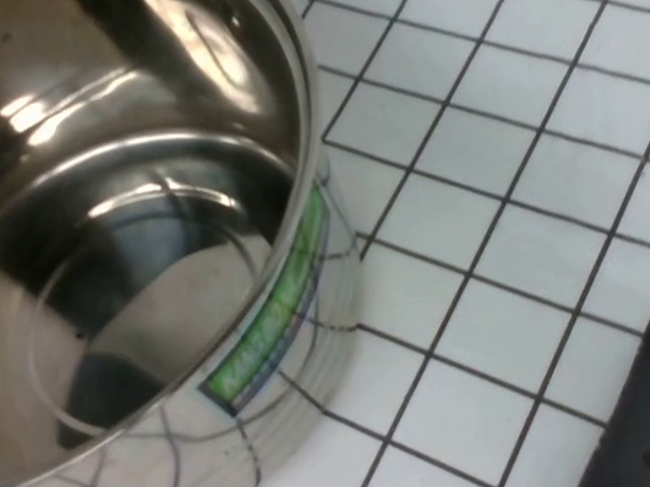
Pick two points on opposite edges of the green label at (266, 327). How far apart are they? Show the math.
Actual size ≈ 6.7 cm
Edge pixels: (223, 405), (326, 223)
Size in the image = √((326 − 223)² + (405 − 223)²) = 209 px
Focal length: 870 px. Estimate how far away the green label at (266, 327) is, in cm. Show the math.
Distance = focal length × actual size ÷ size in the image = 870 × 6.7 ÷ 209 = 27.9 cm
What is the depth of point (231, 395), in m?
0.258
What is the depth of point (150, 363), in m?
0.396
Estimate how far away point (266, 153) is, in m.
0.392
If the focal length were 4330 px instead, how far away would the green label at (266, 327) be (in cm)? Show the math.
Distance = focal length × actual size ÷ size in the image = 4330 × 6.7 ÷ 209 = 138.8 cm
